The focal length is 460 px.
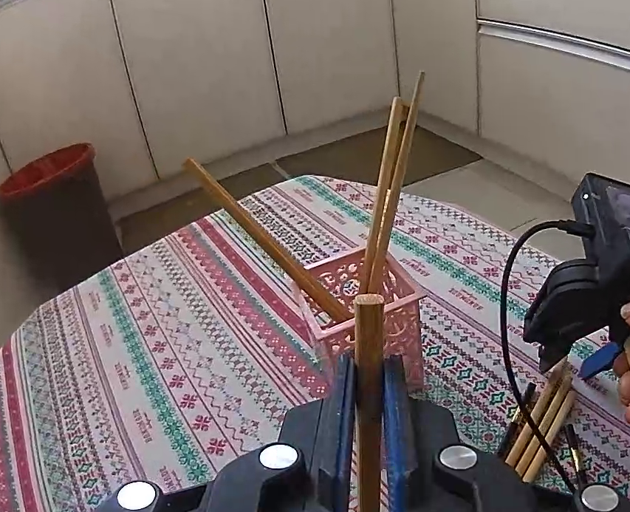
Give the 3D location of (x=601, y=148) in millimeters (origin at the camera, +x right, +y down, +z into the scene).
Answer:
(581, -224, 782)

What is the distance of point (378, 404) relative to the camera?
0.386 feet

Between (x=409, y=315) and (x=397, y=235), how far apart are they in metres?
0.241

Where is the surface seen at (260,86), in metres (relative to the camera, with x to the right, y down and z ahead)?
(-0.164, -0.481, 1.231)

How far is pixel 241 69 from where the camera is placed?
3.871 feet

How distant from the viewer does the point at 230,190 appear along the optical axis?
50.18 inches

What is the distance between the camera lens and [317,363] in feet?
1.277

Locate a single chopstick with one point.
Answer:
(370,477)

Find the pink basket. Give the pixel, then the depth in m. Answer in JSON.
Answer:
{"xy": [405, 341], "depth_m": 0.307}

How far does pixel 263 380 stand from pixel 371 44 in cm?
120.0

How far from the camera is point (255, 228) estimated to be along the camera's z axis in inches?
12.66

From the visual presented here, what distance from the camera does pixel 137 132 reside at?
114.7 cm

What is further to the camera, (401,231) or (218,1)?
(218,1)

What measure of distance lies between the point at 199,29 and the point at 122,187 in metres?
0.481

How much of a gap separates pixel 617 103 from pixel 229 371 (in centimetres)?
82.2

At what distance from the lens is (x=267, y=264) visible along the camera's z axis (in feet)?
1.689

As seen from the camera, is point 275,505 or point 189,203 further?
point 189,203

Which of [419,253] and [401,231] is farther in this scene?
[401,231]

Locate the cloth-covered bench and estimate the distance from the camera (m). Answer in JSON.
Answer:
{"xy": [151, 366], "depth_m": 0.417}

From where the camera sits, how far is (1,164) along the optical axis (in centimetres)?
96.7
